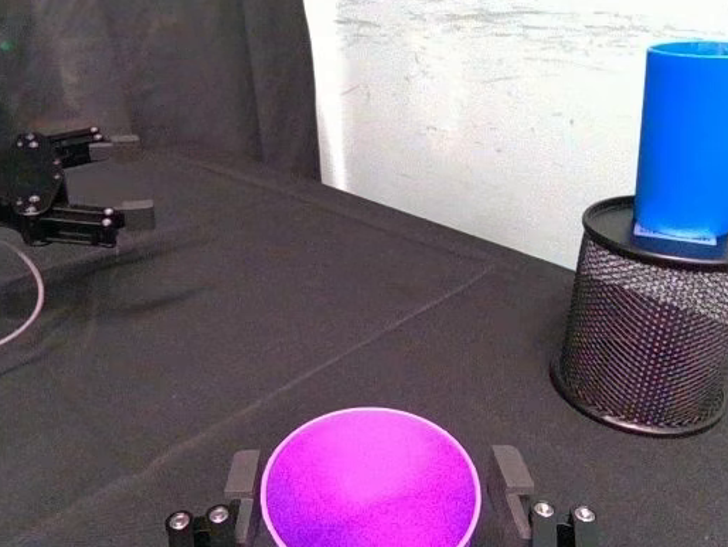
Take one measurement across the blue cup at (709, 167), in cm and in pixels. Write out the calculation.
True span ~ 9.4 cm
Endpoints: (704, 238), (720, 42)
Span in the image = sqrt((720 - 704)**2 + (238 - 42)**2) = 197 px
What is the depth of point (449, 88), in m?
0.801
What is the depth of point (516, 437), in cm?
28.5
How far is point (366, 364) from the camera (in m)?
0.345
